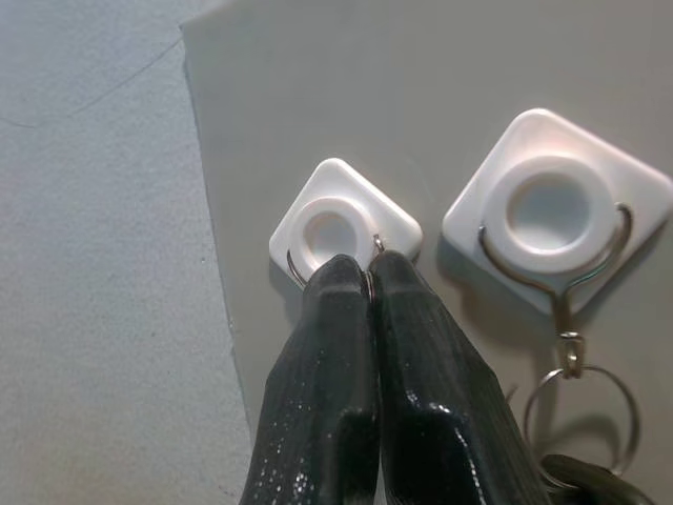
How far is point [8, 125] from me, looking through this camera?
Around 23.5 centimetres
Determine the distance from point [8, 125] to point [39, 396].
Around 15.2 centimetres
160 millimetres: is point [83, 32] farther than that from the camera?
Yep
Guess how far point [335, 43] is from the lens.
Around 13.1 centimetres
